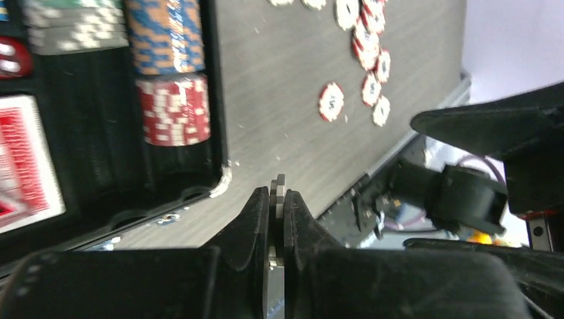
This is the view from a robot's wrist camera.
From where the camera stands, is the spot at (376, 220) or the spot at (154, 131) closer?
The spot at (154, 131).
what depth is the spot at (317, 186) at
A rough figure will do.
0.38 m.
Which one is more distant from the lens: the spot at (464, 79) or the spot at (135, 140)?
The spot at (464, 79).
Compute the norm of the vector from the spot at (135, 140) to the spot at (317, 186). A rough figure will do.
0.23 m.
